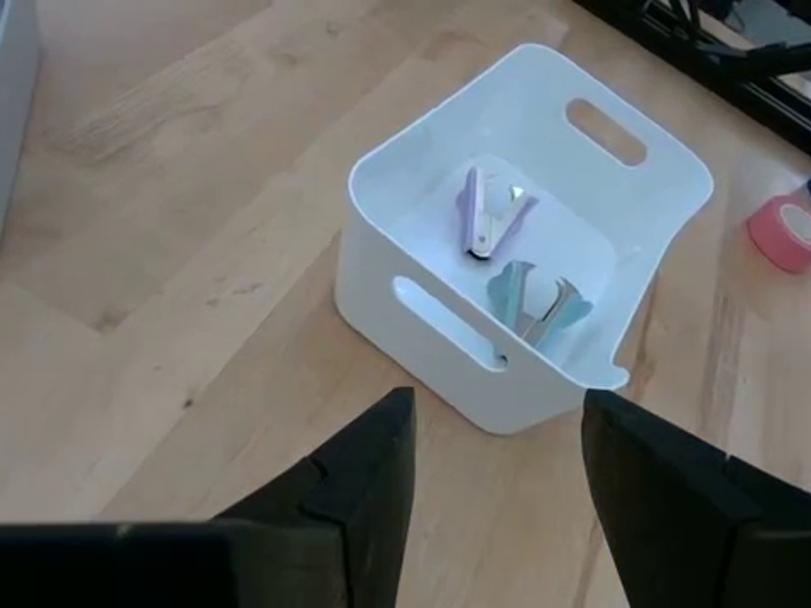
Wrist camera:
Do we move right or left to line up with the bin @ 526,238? It's right for the bin @ 526,238.
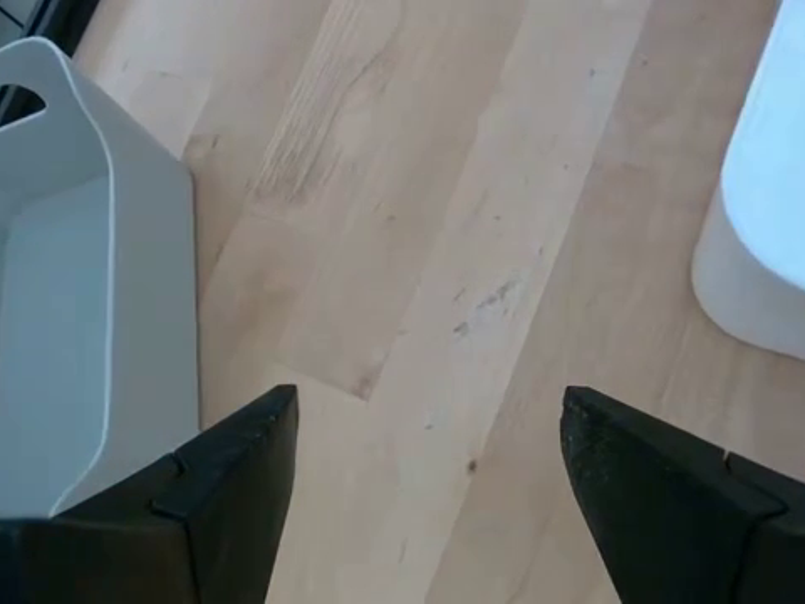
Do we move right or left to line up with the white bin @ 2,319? It's left for the white bin @ 2,319.
